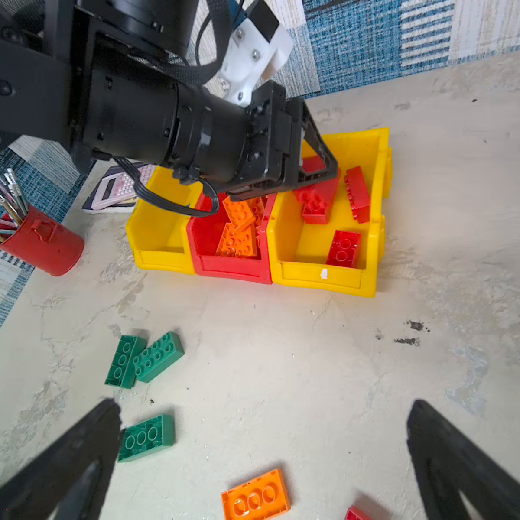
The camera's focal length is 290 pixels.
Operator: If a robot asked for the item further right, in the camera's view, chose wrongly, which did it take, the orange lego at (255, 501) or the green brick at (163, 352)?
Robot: The green brick.
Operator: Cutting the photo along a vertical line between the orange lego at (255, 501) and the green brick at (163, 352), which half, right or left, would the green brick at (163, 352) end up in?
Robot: Left.
